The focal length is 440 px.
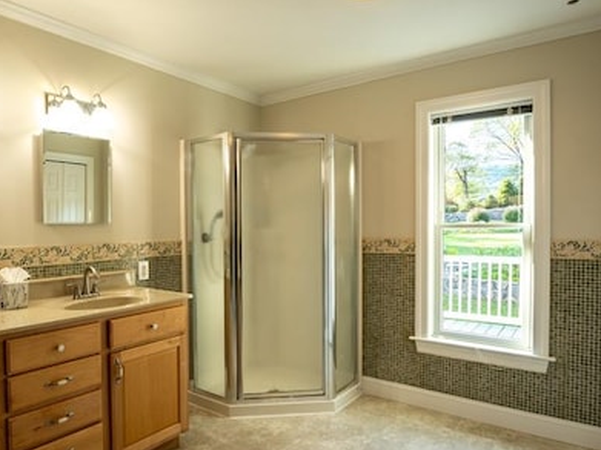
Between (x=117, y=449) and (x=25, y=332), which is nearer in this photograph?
(x=25, y=332)

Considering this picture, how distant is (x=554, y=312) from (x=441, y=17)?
182 centimetres

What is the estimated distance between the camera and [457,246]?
323 cm

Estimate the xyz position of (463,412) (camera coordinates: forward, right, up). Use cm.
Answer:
(306, 106, -125)

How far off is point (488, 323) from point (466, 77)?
163cm

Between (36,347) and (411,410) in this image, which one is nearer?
(36,347)

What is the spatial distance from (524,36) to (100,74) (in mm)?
2567

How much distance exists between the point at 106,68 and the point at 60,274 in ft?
4.30

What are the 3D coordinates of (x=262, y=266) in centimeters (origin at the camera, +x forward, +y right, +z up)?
(322, -29, -31)

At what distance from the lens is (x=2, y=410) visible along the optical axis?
1.55 m

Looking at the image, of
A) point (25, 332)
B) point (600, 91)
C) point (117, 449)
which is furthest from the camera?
point (600, 91)

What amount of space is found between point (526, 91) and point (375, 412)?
7.36 feet

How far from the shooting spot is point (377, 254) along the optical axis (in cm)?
341

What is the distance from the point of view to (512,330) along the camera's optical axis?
3.09 m

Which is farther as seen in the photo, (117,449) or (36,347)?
(117,449)

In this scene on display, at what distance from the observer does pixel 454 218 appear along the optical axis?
127 inches

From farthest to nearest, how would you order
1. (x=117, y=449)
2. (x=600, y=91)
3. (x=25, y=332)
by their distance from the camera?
(x=600, y=91)
(x=117, y=449)
(x=25, y=332)

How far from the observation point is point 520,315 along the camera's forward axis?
3.03 m

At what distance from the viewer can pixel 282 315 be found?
330 cm

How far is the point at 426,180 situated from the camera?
323 cm

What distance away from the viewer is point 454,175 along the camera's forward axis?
3.24m

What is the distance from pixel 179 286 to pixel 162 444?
1129mm

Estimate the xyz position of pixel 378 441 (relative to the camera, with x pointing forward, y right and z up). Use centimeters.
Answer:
(262, 45, -128)
